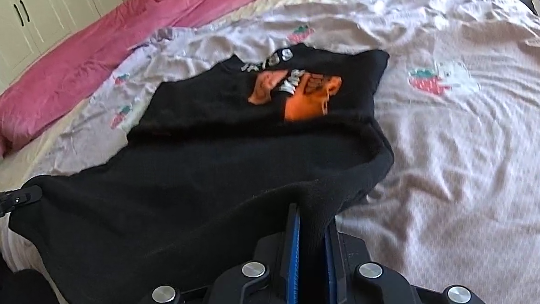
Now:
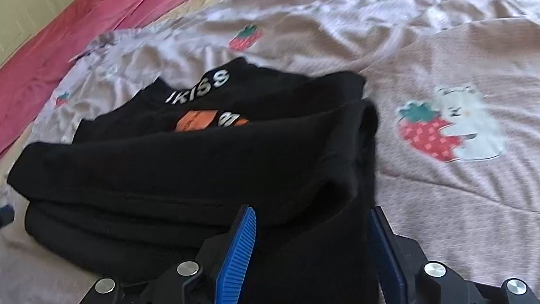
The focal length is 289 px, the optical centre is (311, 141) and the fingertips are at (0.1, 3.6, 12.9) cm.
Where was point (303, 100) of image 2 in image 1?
[349, 64]
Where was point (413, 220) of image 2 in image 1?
[418, 118]
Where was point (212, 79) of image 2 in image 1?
[281, 54]
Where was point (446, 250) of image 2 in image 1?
[438, 131]
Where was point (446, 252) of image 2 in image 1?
[439, 132]
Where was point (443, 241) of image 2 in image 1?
[436, 128]
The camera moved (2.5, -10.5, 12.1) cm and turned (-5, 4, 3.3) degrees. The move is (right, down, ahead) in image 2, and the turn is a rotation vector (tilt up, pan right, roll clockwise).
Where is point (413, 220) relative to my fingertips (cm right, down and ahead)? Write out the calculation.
Match in image 1: (418, 118)
Lens distortion: small
Corrected for the turn = (418, 118) rotated by (5, -4, -3.3) degrees = (395, 88)
Disparity in y = 88 − 220 = -132 px
Pixels from centre = 88 − 141 = -53 px
Depth = (focal length × move down − pixels from centre × move ahead) / disparity = (289 × (-10.5) − (-53) × 12.1) / (-132) = (-3034.5 − (-641.3)) / (-132) = -2393.2 / (-132) = 18.1 cm
Right of the camera ≈ 6.9 cm
Down from the camera ≈ 5.3 cm
Offset = (right, down, depth) − fingertips = (6.9, 5.3, 18.1) − (0.1, 3.6, 12.9) = (6.8, 1.7, 5.2) cm
Is that point where the fingertips would close? no
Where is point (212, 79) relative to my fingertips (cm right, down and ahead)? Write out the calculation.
Match in image 1: (281, 54)
Lens distortion: small
Corrected for the turn = (281, 54) rotated by (5, -4, -3.3) degrees = (253, 27)
Disparity in y = 27 − 79 = -52 px
Pixels from centre = 27 − 141 = -114 px
Depth = (focal length × move down − pixels from centre × move ahead) / disparity = (289 × (-10.5) − (-114) × 12.1) / (-52) = (-3034.5 − (-1379.4)) / (-52) = -1655.1 / (-52) = 31.8 cm
Right of the camera ≈ -11.4 cm
Down from the camera ≈ -7.2 cm
Offset = (right, down, depth) − fingertips = (-11.4, -7.2, 31.8) − (0.1, 3.6, 12.9) = (-11.5, -10.8, 18.9) cm
Is that point where the fingertips would close? no
